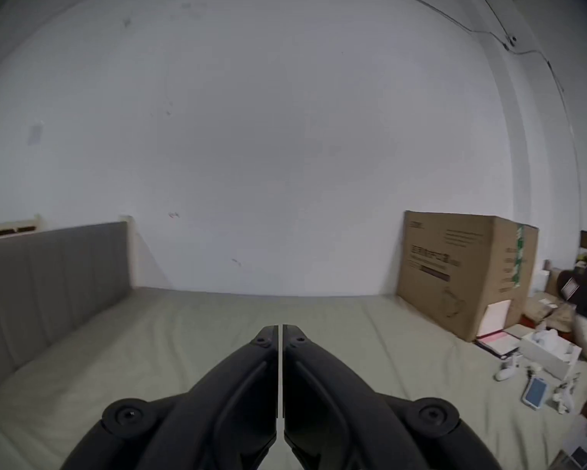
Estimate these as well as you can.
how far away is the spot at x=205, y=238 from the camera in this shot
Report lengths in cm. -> 102.5
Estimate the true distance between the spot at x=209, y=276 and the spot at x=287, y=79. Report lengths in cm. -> 113.5
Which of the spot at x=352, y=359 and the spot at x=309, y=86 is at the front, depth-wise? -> spot at x=352, y=359
